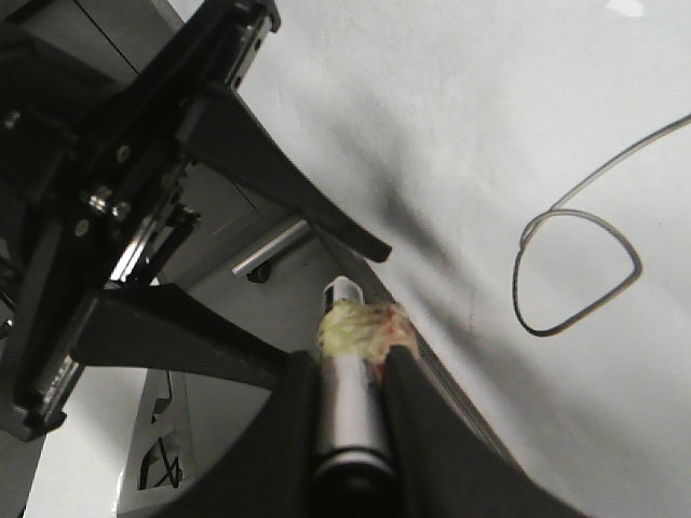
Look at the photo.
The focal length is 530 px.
Depth-wise, which is further back, the spot at pixel column 96, row 269 or the marker @ column 348, row 410? The spot at pixel column 96, row 269.
Depth-wise, which is further back, the spot at pixel column 311, row 475 or the spot at pixel column 485, row 142? The spot at pixel column 485, row 142.
Depth-wise, which is further back, the spot at pixel column 261, row 448 or the spot at pixel column 110, row 344? The spot at pixel column 110, row 344.
Depth-wise, which is further back, the spot at pixel column 259, row 488 or the spot at pixel column 406, row 397? The spot at pixel column 406, row 397.
Distance of the marker @ column 348, row 410 relative to the spot at pixel column 259, row 488 (m)? Approx. 0.028 m.
how far the spot at pixel column 96, row 269 from the spot at pixel column 110, row 344
Measure in m. Approx. 0.027 m.
Estimate the true distance between the spot at pixel column 406, row 397 and the spot at pixel column 485, row 142. Measure in m. Approx. 0.174 m.
